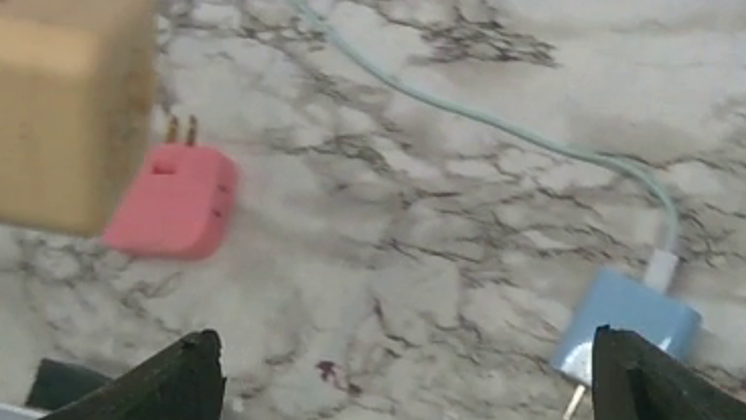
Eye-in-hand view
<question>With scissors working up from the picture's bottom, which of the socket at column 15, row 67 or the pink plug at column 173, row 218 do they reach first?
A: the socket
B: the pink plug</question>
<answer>B: the pink plug</answer>
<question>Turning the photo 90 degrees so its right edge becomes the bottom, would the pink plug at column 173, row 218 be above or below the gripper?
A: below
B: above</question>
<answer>B: above</answer>
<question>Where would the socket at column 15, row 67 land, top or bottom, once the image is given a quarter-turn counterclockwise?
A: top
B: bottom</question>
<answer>B: bottom</answer>
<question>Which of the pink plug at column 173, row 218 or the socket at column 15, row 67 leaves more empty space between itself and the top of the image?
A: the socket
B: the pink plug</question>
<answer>B: the pink plug</answer>
